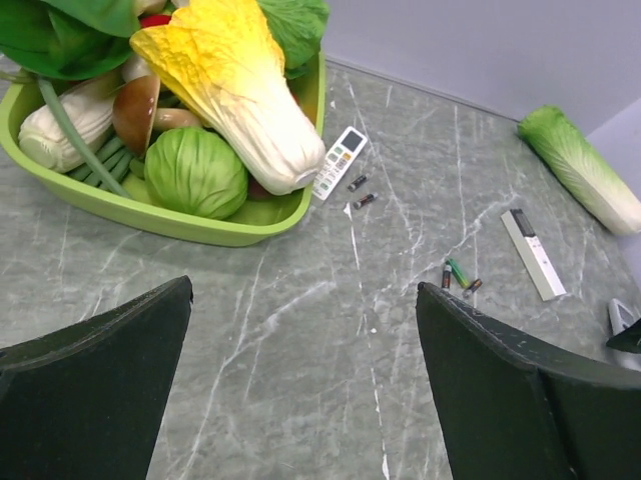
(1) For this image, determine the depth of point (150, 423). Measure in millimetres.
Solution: 116 mm
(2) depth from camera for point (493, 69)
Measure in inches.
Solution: 28.7 in
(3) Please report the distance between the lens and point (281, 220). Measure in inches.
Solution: 16.3 in
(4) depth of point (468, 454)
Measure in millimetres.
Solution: 105 mm
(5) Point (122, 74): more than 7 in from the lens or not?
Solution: Yes
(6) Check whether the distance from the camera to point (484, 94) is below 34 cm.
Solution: No
